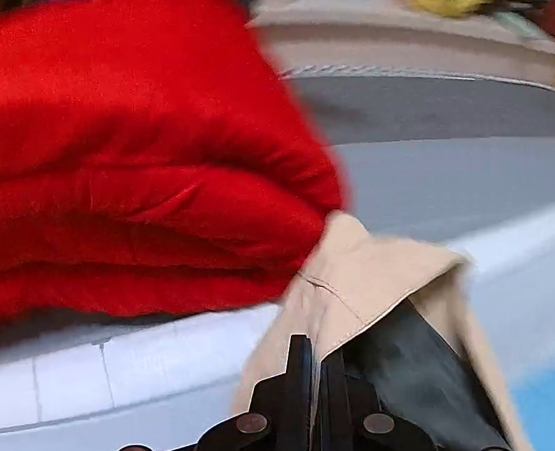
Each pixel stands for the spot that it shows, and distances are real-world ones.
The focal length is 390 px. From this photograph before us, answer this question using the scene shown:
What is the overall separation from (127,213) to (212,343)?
0.135m

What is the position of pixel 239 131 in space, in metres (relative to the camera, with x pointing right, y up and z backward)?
(-0.023, 0.054, -0.219)

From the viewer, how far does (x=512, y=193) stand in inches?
18.23

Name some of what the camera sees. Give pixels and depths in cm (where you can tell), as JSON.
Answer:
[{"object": "red folded garment", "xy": [69, 161], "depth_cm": 18.5}, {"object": "beige jacket", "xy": [370, 273]}]

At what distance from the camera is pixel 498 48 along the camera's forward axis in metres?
0.732

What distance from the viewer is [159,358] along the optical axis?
284 millimetres

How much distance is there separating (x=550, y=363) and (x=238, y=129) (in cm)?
34.3

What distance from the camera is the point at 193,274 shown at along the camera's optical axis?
0.283 m

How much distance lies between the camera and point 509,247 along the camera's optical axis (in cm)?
37.4

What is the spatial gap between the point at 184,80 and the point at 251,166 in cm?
6.7

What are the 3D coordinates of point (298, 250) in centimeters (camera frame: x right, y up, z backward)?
(1.5, -1.7, -26.7)

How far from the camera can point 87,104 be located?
17.7 centimetres

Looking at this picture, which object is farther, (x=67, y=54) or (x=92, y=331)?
(x=92, y=331)

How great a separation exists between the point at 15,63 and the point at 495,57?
3.056ft

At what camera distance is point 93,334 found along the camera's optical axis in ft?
0.969

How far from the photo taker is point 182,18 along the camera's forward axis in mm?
253

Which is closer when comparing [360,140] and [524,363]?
[524,363]

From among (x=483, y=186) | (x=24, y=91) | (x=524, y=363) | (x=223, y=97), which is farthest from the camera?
(x=483, y=186)
